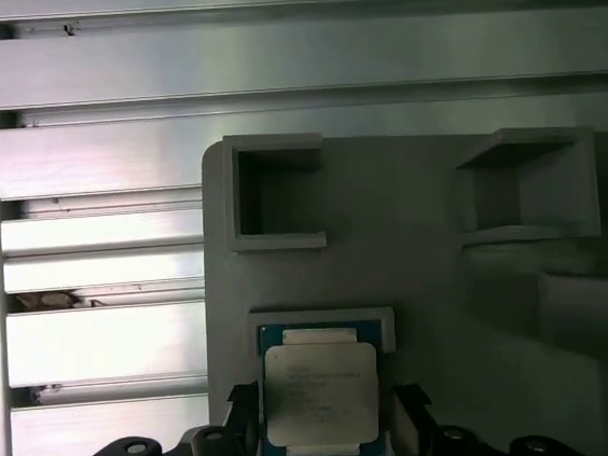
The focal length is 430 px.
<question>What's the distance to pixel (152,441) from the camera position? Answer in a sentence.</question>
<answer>Seen from the camera, pixel (152,441) lies at a depth of 99 mm.</answer>
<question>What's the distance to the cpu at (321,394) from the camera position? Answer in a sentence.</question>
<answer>Seen from the camera, the cpu at (321,394) lies at a depth of 161 mm.</answer>
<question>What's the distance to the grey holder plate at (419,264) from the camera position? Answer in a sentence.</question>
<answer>Seen from the camera, the grey holder plate at (419,264) lies at a depth of 179 mm.</answer>
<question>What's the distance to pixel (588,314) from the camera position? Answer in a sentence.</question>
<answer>Seen from the camera, pixel (588,314) lies at a depth of 155 mm.</answer>
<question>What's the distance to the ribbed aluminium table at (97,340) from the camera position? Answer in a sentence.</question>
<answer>Seen from the camera, the ribbed aluminium table at (97,340) lies at a depth of 179 mm.</answer>
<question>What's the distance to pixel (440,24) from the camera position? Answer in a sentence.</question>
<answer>Seen from the camera, pixel (440,24) lies at a depth of 193 mm.</answer>
